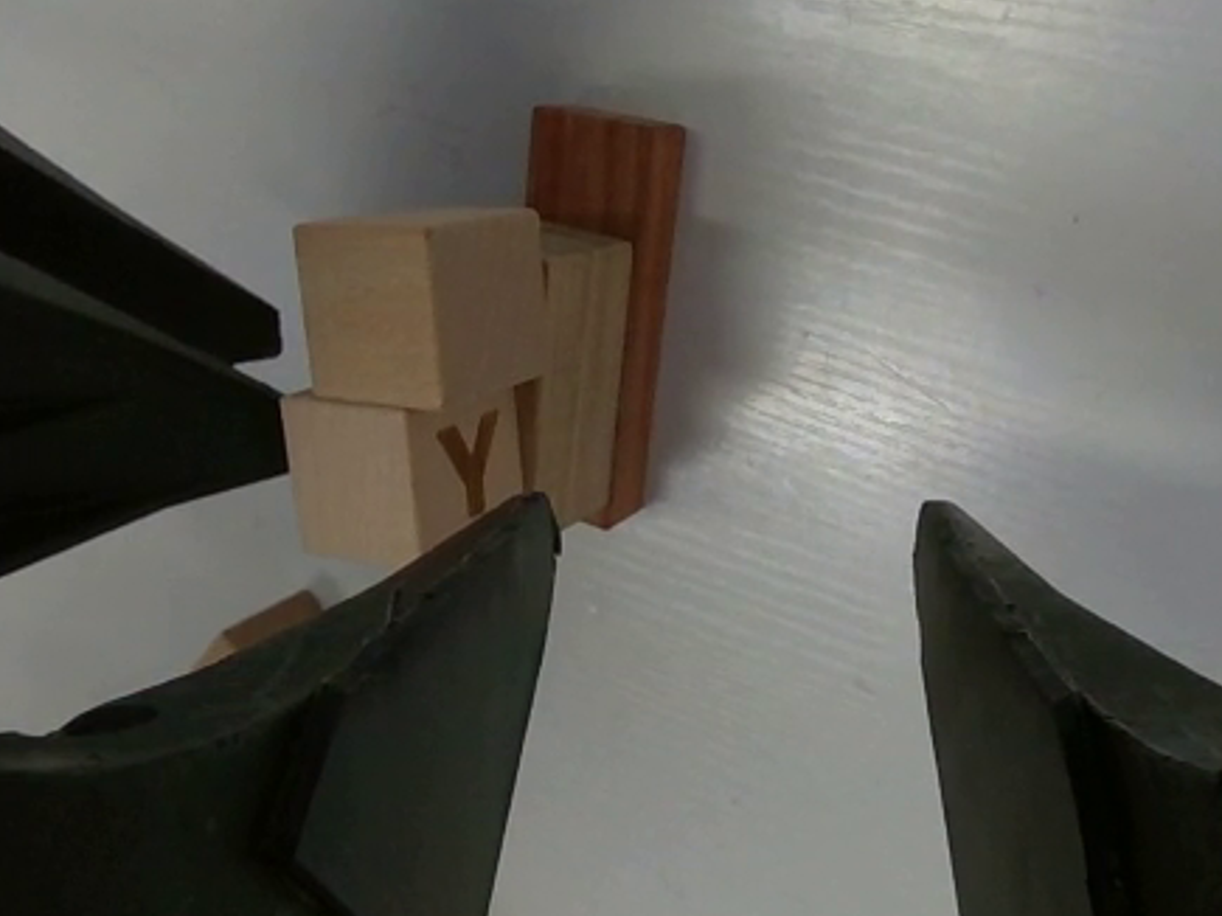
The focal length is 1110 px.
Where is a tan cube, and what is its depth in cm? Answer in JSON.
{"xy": [425, 313], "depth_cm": 17.6}
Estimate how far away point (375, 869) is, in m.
0.086
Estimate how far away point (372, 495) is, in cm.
19.0
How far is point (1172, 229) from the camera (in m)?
0.195
